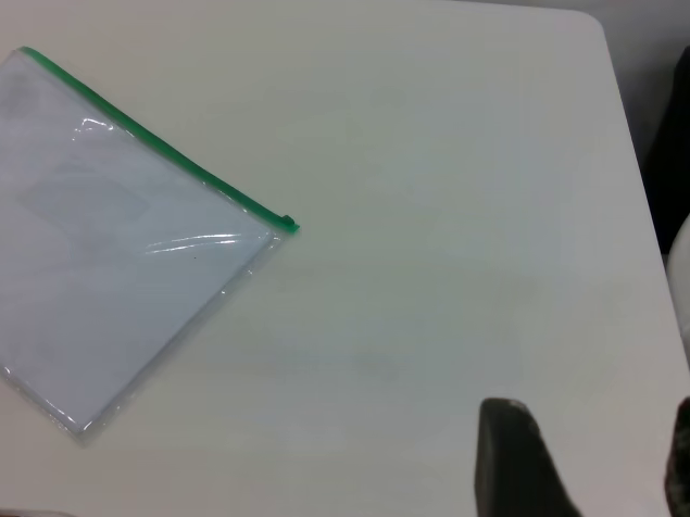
### distance camera the bag located at [118, 269]
Answer in centimetres.
The camera is 49.3 cm from the bag located at [118, 269].

### how far away is the point at [229, 270] from the camera in this shot
Answer in centimetres.
It's roughly 49.7 cm from the lens.

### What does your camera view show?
A clear plastic pouch with a green zip edge lies on a white tabletop, with dark gripper fingertips visible at the lower right.

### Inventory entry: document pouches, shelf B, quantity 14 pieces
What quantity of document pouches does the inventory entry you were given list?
The entry lists 14 pieces.

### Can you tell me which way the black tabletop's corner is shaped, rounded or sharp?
The tabletop is white, not black, and its visible far corner is rounded.

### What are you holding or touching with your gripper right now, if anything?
Nothing appears to be held in my gripper.

